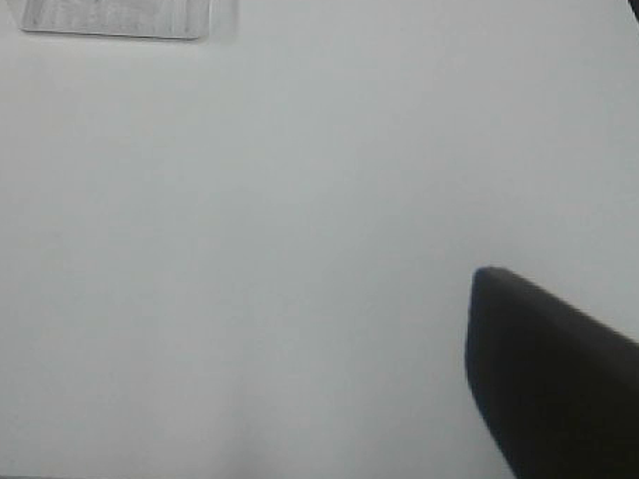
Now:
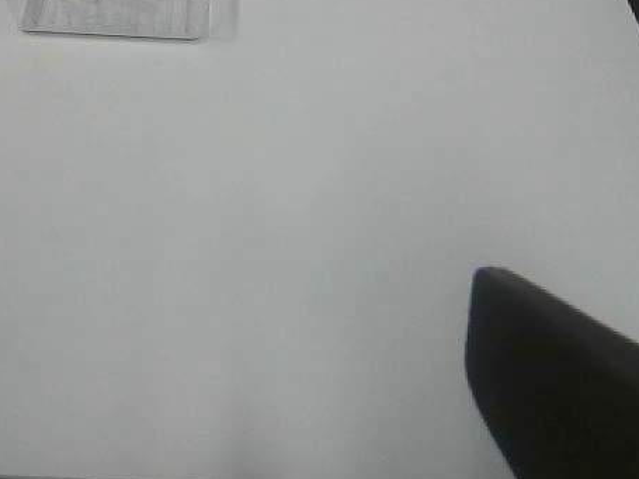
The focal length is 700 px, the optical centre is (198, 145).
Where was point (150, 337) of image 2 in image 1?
[151, 338]
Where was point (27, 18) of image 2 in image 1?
[27, 18]
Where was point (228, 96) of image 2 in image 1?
[228, 96]
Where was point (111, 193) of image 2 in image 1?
[111, 193]
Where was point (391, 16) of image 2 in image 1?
[391, 16]
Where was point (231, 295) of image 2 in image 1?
[231, 296]
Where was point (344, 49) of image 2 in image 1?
[344, 49]
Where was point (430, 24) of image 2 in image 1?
[430, 24]
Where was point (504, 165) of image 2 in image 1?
[505, 165]
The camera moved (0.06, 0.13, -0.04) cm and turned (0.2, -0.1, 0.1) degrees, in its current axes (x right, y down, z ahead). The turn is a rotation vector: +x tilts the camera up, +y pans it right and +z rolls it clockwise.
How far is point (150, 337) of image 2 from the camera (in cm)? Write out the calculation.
In image 1: (151, 338)
Lens distortion: small
Corrected for the turn = (151, 338) rotated by (-0.2, 0.1, -0.1) degrees = (153, 341)
Disparity in y = 341 − 337 = 4 px, too small to triangulate
Depth ≈ 33.5 cm
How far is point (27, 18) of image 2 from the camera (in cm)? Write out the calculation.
In image 1: (27, 18)
Lens distortion: small
Corrected for the turn = (27, 18) rotated by (-0.2, 0.1, -0.1) degrees = (28, 21)
Disparity in y = 21 − 18 = 3 px, too small to triangulate
Depth ≈ 44.3 cm
